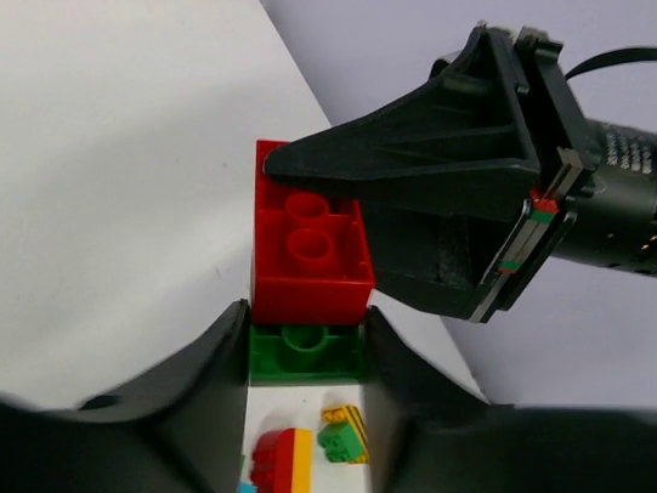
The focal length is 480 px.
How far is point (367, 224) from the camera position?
17.5cm

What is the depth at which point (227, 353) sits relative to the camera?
0.099 metres

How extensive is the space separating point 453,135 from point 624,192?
2.67 inches

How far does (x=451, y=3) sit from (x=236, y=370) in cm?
56.8

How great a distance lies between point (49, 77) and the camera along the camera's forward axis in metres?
0.396

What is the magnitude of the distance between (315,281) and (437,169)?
4.9 cm

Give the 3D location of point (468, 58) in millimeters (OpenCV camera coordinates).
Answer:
(54, -72, 184)

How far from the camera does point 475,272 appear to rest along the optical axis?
0.557 ft

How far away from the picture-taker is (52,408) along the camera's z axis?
31.2cm

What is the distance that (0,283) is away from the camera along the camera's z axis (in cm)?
31.8

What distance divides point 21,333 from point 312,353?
28.0 centimetres

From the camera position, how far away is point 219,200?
1.560 feet

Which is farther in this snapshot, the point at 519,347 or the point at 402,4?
the point at 519,347

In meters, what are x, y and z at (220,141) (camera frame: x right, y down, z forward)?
(-0.114, -0.111, 0.504)

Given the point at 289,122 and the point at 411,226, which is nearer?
the point at 411,226

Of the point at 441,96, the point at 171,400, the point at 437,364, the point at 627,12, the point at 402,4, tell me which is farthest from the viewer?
the point at 437,364

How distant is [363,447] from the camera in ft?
1.461

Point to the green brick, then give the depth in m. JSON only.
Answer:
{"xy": [305, 351], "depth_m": 0.126}

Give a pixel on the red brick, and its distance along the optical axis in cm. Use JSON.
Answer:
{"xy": [305, 247], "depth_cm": 12.8}
